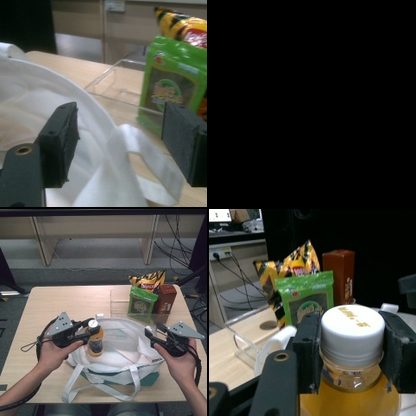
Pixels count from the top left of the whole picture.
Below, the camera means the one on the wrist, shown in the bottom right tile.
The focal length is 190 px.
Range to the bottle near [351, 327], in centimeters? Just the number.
7.4

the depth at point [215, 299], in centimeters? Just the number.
157.1

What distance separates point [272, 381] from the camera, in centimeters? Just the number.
5.6

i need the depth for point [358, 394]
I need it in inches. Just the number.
3.0

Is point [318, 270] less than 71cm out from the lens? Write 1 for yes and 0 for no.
1

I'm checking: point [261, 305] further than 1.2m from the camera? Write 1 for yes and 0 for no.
1

